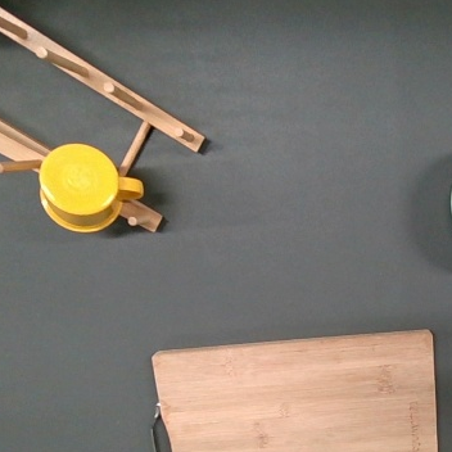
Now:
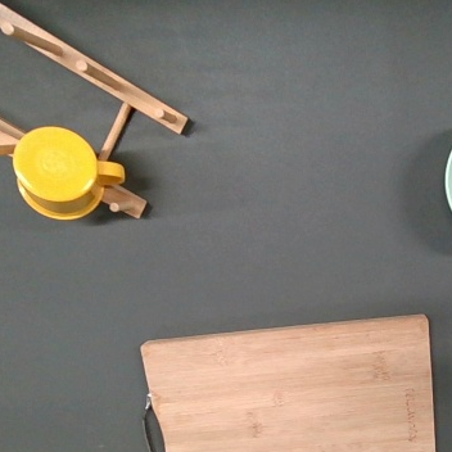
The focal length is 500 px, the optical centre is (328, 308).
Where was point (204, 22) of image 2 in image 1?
[223, 47]
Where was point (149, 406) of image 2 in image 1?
[158, 415]
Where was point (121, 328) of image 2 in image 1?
[133, 338]
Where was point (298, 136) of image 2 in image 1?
[310, 156]
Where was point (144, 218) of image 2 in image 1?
[159, 232]
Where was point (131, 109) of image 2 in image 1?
[151, 128]
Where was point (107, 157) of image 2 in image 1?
[125, 172]
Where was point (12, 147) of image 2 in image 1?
[37, 162]
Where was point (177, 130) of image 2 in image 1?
[194, 148]
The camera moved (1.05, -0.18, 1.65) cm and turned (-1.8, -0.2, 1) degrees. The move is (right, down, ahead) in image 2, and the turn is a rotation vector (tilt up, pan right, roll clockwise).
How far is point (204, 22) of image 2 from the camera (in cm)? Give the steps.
Match in image 1: (223, 47)
Lens distortion: small
Corrected for the turn = (223, 47) rotated by (1.8, 0.2, -1) degrees = (218, 29)
Shift in x = 218 - 204 = 14 px
Pixels from centre = 218 - 328 = -110 px
Depth = (focal length · move right - pixels from centre · move ahead) / shift = (500 · 1.05 - (-110) · 1.65) / 14 = (525 - (-181.5)) / 14 = 706.5 / 14 = 50.5 cm
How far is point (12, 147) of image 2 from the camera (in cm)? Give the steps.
Match in image 1: (37, 162)
Lens distortion: too large to triangulate
Depth by eye ≈ 45.4 cm
